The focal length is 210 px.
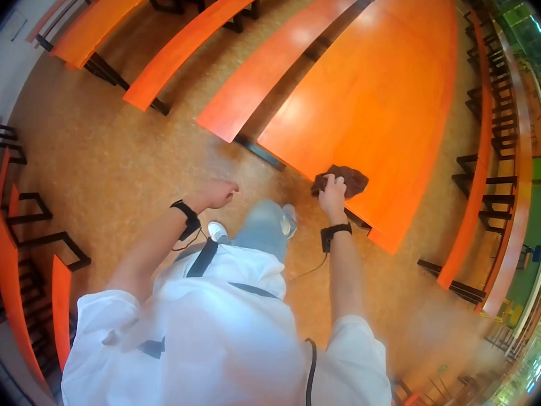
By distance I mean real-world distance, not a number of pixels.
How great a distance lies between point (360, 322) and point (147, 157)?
5.302ft

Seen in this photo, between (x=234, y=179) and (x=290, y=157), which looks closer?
(x=290, y=157)

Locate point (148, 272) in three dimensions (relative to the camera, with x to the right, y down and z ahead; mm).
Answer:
(-216, 124, 318)

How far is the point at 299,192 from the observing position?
142.4cm

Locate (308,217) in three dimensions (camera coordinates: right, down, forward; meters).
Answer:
(0.260, 0.097, 1.433)

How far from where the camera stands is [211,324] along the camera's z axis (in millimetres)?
255

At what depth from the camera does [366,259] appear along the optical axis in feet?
4.776

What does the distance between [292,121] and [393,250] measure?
0.931m

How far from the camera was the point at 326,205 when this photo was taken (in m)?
0.601

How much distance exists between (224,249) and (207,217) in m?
1.000

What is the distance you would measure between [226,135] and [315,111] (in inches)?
20.81

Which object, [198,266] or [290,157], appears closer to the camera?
[198,266]

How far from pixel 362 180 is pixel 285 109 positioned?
1.192ft

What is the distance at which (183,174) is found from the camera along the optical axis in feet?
4.706

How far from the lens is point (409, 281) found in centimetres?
145.9

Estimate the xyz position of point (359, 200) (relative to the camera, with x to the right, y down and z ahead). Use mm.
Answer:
(314, -10, 709)

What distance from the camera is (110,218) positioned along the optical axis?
133.0 centimetres

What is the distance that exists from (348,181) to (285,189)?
31.94 inches

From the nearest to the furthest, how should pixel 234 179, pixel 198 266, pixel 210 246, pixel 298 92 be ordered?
1. pixel 198 266
2. pixel 210 246
3. pixel 298 92
4. pixel 234 179

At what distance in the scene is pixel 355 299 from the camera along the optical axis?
1.254 feet

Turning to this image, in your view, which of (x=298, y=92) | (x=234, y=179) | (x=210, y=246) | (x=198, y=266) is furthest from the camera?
(x=234, y=179)

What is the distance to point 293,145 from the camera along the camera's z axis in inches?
26.71
